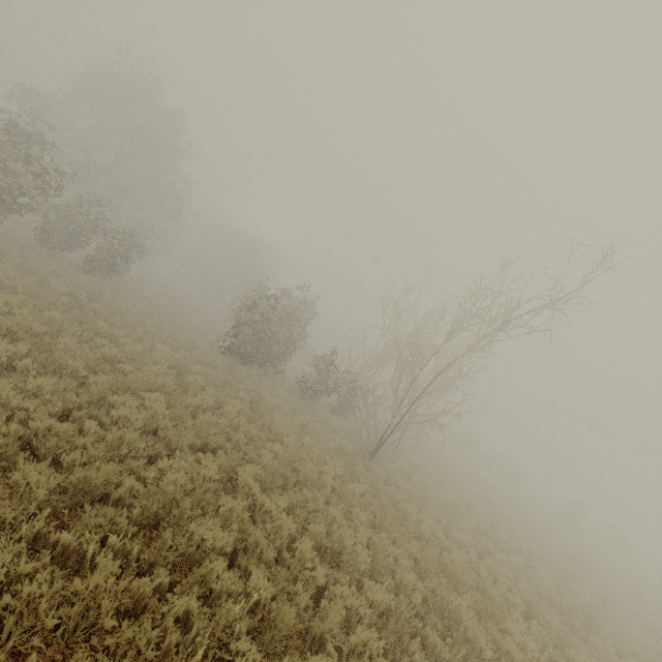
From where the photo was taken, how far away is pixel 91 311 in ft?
46.5

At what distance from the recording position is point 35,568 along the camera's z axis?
3.67 m

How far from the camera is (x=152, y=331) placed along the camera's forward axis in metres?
16.1

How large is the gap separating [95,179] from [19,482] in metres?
31.0

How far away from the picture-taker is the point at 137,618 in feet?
12.9

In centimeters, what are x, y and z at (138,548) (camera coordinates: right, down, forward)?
(-262, 296, 450)

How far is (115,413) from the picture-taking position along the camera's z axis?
6926mm

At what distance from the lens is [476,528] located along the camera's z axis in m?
13.7

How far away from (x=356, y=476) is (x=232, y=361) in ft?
33.7

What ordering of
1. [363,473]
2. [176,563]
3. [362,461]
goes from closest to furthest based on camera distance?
[176,563], [363,473], [362,461]

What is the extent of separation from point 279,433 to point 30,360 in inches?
279

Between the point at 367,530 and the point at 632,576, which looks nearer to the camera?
the point at 367,530

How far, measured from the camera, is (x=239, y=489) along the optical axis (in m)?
7.09

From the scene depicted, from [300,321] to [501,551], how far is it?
58.6ft

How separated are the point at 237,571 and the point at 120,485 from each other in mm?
2401

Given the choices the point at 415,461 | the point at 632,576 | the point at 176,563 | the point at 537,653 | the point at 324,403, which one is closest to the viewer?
the point at 176,563

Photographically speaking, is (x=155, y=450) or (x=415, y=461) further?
(x=415, y=461)

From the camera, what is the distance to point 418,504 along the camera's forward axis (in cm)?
1286

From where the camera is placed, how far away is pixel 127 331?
43.5ft

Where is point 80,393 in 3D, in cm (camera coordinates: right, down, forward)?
(-561, 140, 741)

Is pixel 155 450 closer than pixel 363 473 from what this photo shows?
Yes
